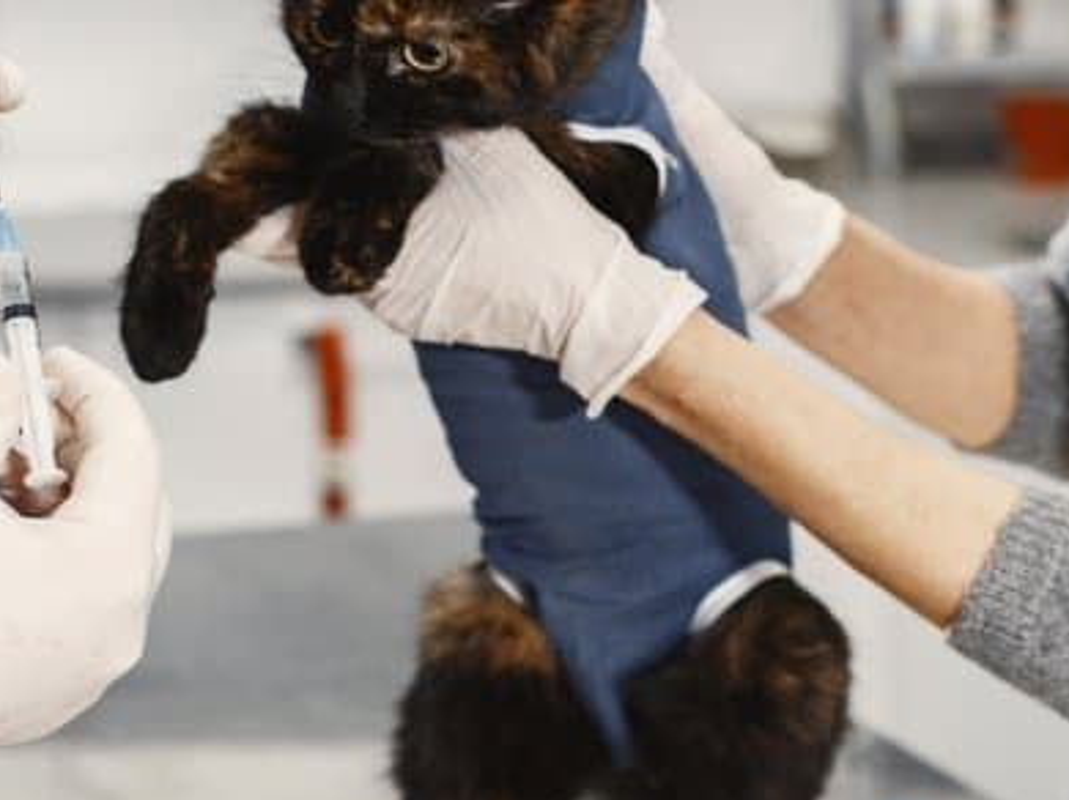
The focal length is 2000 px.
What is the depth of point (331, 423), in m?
2.914
